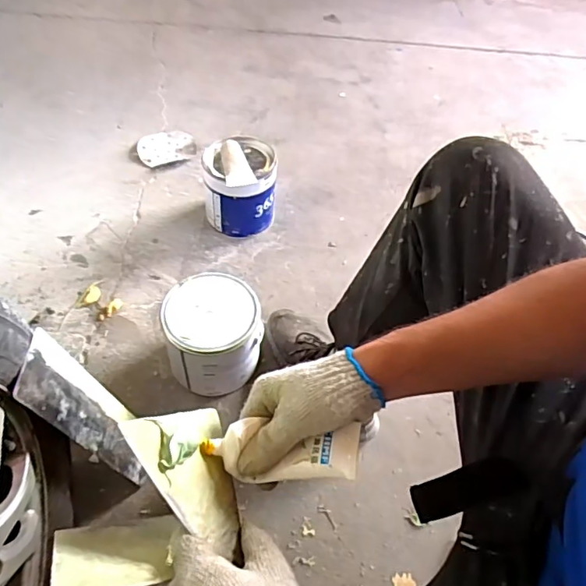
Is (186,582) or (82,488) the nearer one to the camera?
(186,582)

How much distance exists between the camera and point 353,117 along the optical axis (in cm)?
136.5

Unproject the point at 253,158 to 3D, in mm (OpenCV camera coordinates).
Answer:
(-81, -275, 1035)

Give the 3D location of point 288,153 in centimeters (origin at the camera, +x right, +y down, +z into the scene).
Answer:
(-1.1, -34.6, 125.0)

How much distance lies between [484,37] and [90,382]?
1.71 meters

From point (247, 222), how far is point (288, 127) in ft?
1.26

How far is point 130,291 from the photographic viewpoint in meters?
0.98

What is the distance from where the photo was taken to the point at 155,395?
86.1cm

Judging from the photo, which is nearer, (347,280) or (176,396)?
(176,396)

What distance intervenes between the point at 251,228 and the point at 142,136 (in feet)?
1.51

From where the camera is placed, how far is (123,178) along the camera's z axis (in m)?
1.20

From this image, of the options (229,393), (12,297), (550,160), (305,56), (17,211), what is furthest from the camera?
(305,56)

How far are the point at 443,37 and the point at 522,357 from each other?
1616 millimetres

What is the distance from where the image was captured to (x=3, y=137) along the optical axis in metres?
1.31

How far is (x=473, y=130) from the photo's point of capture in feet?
4.56

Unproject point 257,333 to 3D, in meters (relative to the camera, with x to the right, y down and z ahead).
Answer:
(-0.057, 0.066, 0.812)

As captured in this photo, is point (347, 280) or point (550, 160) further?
point (550, 160)

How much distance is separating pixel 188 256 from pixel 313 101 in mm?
652

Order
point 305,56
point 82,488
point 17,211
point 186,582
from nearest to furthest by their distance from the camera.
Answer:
point 186,582 < point 82,488 < point 17,211 < point 305,56

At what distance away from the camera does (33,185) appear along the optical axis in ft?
3.81

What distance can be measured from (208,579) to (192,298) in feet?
1.77

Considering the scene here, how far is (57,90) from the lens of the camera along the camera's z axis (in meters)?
1.43

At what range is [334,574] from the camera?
27.88 inches
